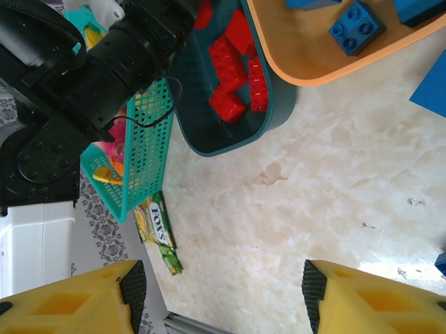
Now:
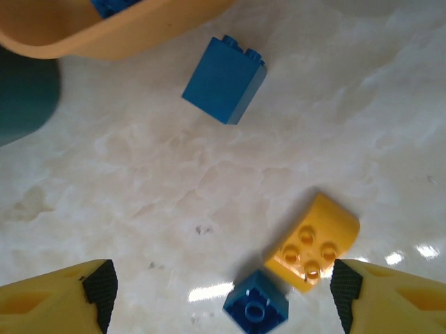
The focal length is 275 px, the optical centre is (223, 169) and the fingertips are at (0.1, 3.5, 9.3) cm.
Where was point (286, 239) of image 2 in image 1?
out of view
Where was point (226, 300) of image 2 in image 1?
[437, 259]
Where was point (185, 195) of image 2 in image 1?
[398, 173]
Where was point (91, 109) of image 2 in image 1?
[320, 108]
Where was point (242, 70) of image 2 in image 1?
out of view
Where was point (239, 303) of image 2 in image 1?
out of view
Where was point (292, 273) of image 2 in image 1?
out of view
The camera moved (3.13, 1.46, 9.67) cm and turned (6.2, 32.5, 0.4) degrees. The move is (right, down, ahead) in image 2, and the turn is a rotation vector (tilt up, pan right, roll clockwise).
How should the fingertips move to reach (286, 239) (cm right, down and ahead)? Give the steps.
In image 1: out of view, so can't triangulate
Depth ~ 17.4 cm
Right of the camera = (x - centre x) * depth / focal length = (286 - 223) * 17.4 / 275 = 4.0 cm
Down from the camera = (y - centre y) * depth / focal length = (239 - 169) * 17.4 / 275 = 4.4 cm
From the fingertips = (right, down, depth) - fingertips = (4.0, 4.4, 17.4) - (0.1, 3.5, 9.3) = (3.9, 0.9, 8.1) cm
If I closed now, would that point be between the fingertips? no
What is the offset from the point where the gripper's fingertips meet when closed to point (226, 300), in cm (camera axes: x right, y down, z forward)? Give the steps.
In image 1: (437, 259)
Lens distortion: small
Corrected for the turn = (437, 259) rotated by (-6.2, -32.5, -0.4) degrees = (253, 270)
Shift in y = 270 - 300 = -30 px
Pixels from centre = 270 - 169 = 101 px
Depth = (focal length * move down - pixels from centre * move ahead) / shift = (275 * 1.46 - 101 * 9.67) / (-30) = (401.5 - 976.67) / (-30) = -575.17 / (-30) = 19.2 cm
Right of the camera = (x - centre x) * depth / focal length = (226 - 223) * 19.2 / 275 = 0.2 cm
Down from the camera = (y - centre y) * depth / focal length = (300 - 169) * 19.2 / 275 = 9.1 cm
From the fingertips = (right, down, depth) - fingertips = (0.2, 9.1, 19.2) - (0.1, 3.5, 9.3) = (0.1, 5.6, 9.9) cm
If I closed now, would that point be between the fingertips? no
